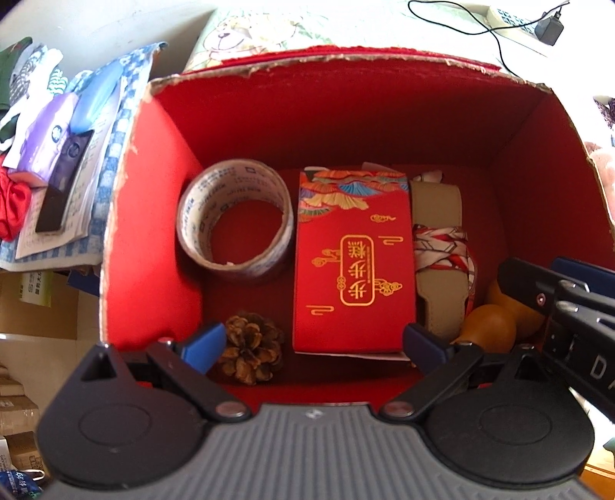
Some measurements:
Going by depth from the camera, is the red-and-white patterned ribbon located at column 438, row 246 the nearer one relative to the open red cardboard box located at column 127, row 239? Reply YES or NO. NO
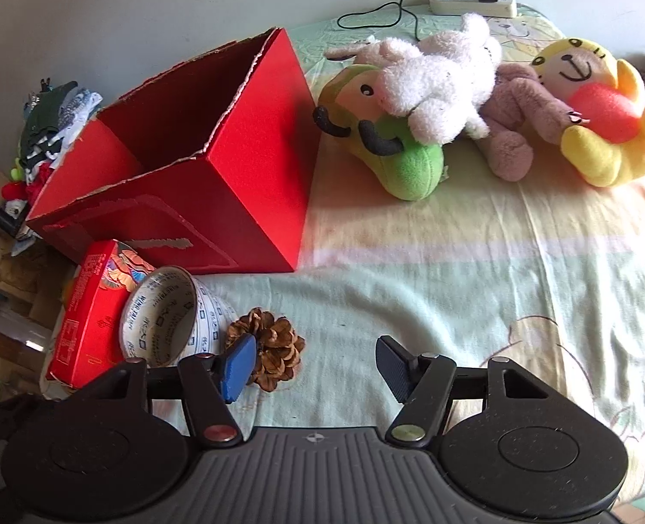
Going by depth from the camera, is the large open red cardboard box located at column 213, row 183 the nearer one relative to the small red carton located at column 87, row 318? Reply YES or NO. YES
